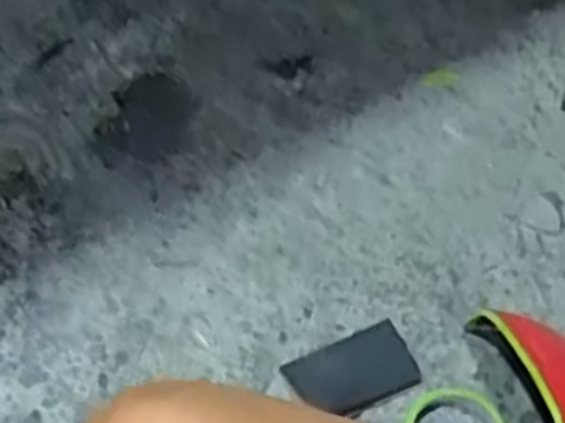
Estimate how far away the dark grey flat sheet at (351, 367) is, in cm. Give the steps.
Endpoints: (299, 397), (408, 348)
Real span ≈ 11.0 cm
Apparent span = √((408 − 299)² + (397 − 348)²) = 120 px
Focal length ≈ 960 px
Depth = focal length × real span / apparent span = 960 × 11.0 / 120 = 88.0 cm
